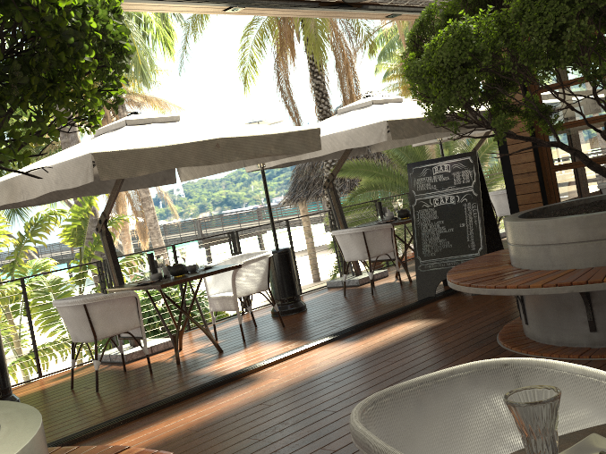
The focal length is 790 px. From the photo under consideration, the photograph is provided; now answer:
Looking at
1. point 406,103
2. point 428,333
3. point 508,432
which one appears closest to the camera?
point 508,432

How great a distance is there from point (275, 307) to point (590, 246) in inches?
149

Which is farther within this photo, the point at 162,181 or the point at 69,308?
the point at 162,181

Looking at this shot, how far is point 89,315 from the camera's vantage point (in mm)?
6616

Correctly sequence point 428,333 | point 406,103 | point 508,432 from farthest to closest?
point 406,103, point 428,333, point 508,432

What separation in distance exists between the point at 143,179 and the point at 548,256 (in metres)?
5.09

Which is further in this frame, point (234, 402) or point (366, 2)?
point (366, 2)

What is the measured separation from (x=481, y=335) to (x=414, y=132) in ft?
9.99

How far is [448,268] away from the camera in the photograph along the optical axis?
790 cm

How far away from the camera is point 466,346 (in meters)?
5.71

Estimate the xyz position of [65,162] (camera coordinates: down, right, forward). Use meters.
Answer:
(-0.49, -1.80, 6.08)

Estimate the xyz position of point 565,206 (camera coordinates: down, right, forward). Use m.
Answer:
(-0.16, 2.06, 6.17)

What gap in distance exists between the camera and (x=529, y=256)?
5.24m

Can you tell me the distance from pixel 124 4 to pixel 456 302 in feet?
13.1

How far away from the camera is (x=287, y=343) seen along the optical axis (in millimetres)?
7131

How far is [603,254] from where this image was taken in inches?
189

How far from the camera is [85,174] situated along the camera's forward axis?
5.88 metres

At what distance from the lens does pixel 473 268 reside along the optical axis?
5828 mm

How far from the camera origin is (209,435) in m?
4.75

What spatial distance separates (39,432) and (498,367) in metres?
1.20

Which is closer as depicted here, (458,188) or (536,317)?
(536,317)

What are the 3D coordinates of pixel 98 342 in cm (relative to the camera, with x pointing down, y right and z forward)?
(208, -368, 1457)

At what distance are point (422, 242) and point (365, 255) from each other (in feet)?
3.65
